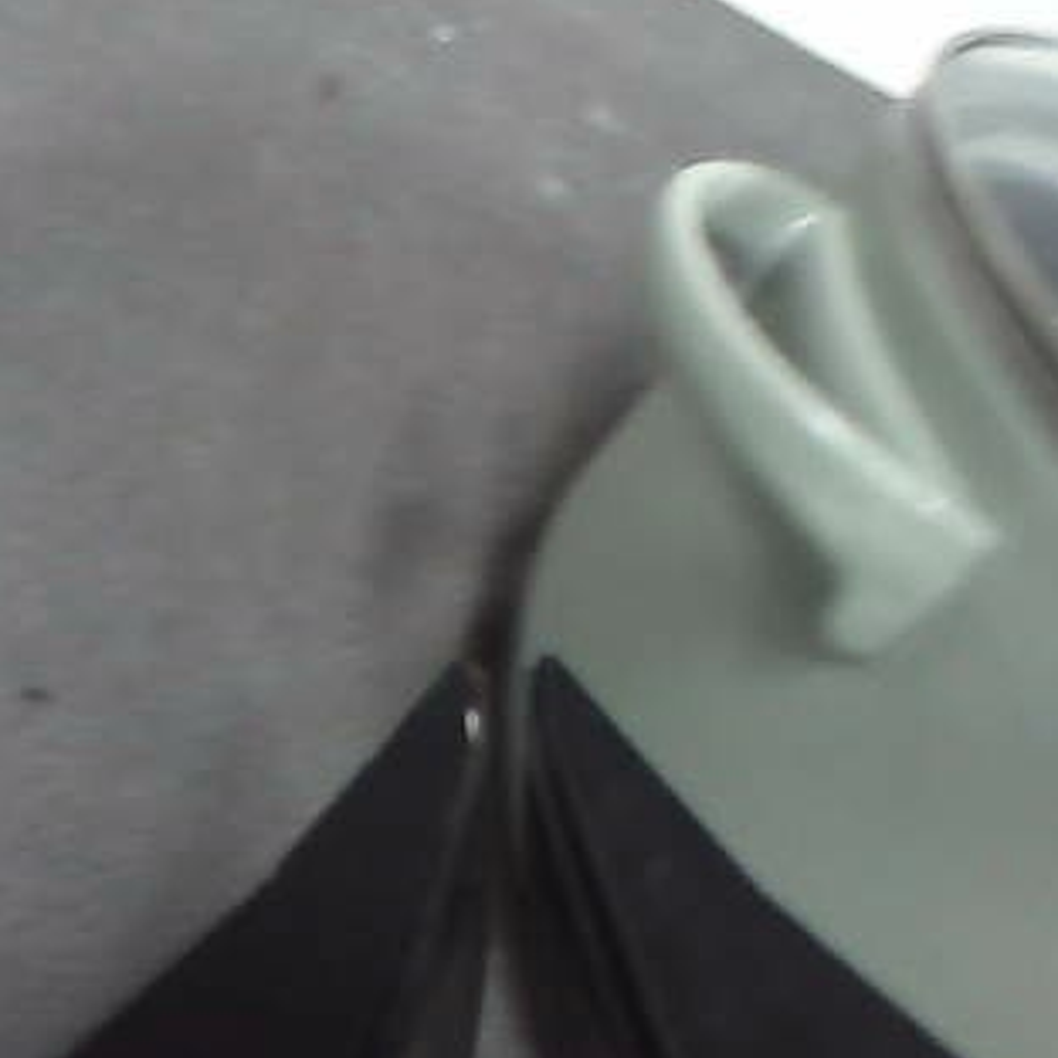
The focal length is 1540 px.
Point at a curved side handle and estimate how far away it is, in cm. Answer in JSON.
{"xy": [869, 496], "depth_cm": 18.6}
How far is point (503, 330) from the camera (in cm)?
41.5
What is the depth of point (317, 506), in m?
0.325
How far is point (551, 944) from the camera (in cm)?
10.1
